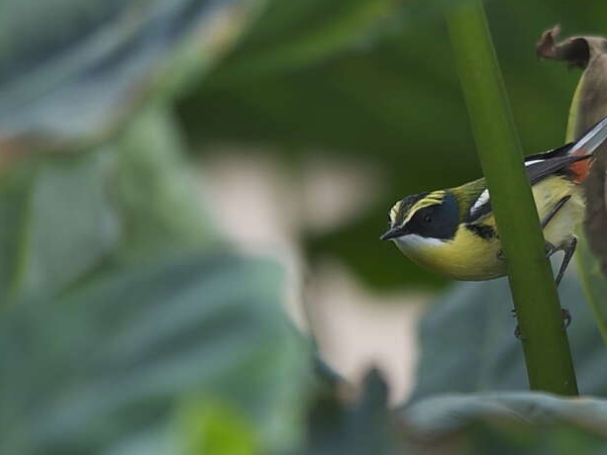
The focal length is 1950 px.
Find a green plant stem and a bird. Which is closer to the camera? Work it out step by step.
Green plant stem: at (511, 205), depth ≈ 62.9 cm
Bird: at (470, 214), depth ≈ 90.2 cm
Depths: 62.9 < 90.2
Closer to the camera: green plant stem
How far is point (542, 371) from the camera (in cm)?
65.6
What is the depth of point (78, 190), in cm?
61.3
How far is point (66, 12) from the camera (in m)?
0.562
